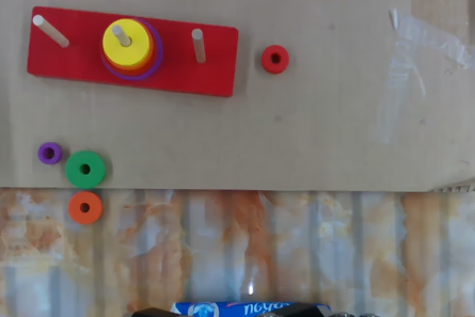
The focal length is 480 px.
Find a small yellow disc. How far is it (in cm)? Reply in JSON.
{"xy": [129, 57], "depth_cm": 38.6}
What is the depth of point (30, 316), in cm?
44.1
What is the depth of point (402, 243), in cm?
44.5
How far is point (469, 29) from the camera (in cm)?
43.5
